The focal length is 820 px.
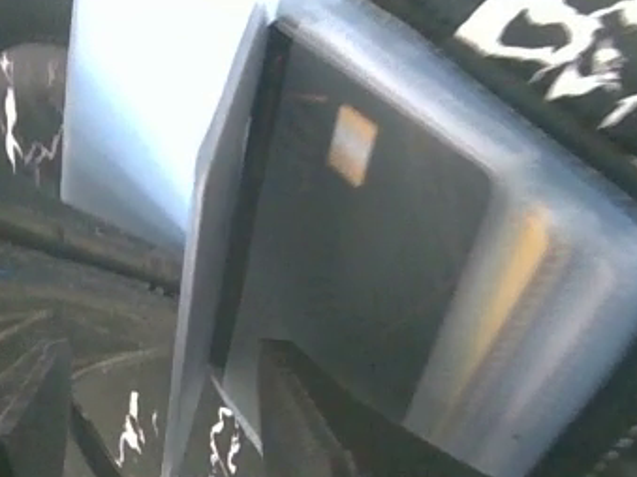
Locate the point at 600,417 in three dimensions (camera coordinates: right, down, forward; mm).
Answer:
(39, 26, 124)

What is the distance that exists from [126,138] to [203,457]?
0.095m

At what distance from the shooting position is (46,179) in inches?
10.23

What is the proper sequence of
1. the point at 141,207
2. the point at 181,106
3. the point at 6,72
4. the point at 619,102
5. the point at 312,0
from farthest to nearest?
the point at 6,72 > the point at 141,207 > the point at 181,106 > the point at 312,0 > the point at 619,102

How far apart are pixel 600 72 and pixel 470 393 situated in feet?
0.157

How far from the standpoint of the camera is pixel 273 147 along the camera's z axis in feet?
0.476

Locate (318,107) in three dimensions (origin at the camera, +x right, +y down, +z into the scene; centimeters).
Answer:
(-0.1, -2.1, 13.4)

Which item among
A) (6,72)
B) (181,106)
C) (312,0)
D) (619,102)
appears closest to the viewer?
(619,102)

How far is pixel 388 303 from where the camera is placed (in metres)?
0.133

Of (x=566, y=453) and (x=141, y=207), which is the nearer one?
(x=566, y=453)

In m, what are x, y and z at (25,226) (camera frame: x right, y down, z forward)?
(-0.066, -0.003, 0.175)

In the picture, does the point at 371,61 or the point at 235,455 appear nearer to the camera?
the point at 371,61

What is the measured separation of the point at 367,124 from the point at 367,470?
0.190 ft

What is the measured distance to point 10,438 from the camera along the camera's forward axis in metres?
0.089

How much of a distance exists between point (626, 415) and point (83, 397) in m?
0.211

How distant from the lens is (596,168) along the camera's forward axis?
0.119m

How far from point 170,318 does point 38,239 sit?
3.5 cm

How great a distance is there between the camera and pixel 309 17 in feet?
0.440

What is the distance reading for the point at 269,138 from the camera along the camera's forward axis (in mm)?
145

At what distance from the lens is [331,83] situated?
131 millimetres

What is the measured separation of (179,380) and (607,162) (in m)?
0.100

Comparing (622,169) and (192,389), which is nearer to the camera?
(622,169)

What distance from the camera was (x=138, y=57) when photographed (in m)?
0.178
